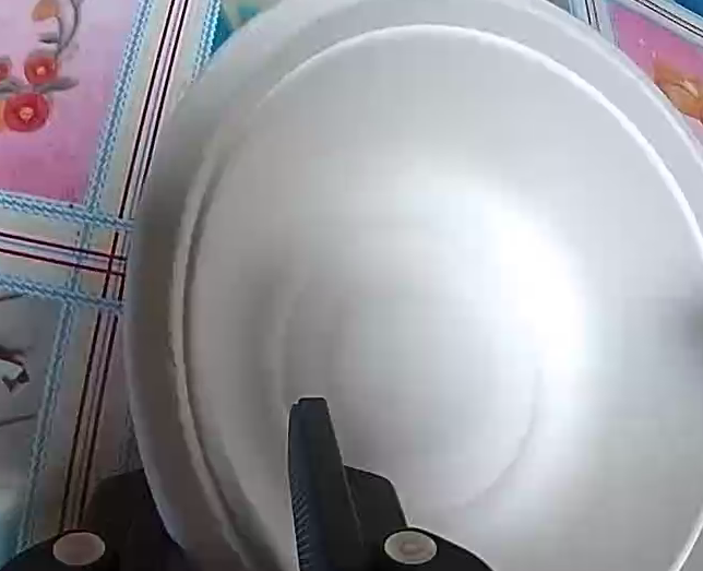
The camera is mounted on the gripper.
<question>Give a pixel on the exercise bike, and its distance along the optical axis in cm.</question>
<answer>I can't find the exercise bike in this picture.</answer>
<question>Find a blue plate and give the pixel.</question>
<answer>I'd need a view that shows the blue plate, and this one doesn't.</answer>
